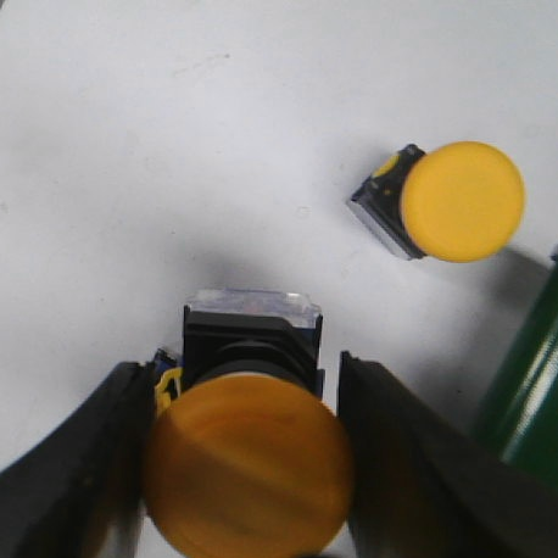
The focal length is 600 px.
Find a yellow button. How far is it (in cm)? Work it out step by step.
Position in the image: (464, 191)
Edges: (401, 201), (524, 201)
Apparent size = 524 - 401 = 123 px
Physical size ≈ 3.8 cm
Distance = focal length · physical size / apparent size = 600 · 3.8 / 123 = 18.5 cm
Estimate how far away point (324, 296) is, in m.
0.27
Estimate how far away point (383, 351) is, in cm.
26.8
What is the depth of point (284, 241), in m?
0.26
